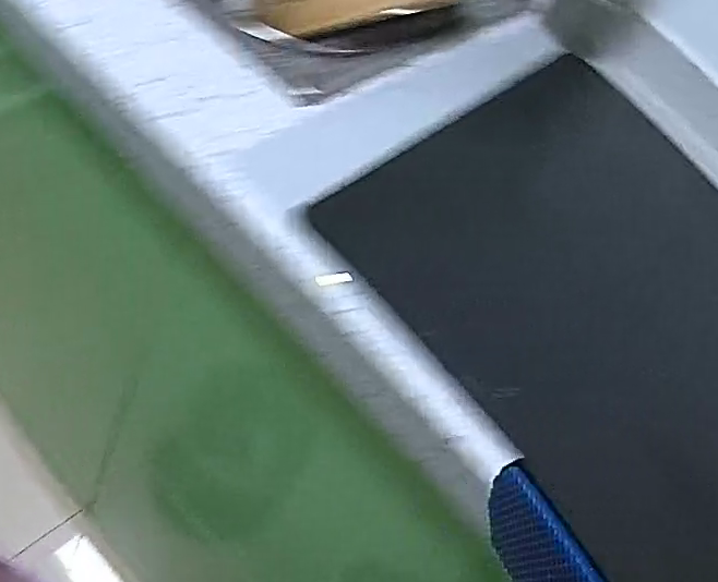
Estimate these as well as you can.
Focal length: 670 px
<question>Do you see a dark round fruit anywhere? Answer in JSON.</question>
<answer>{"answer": false}</answer>
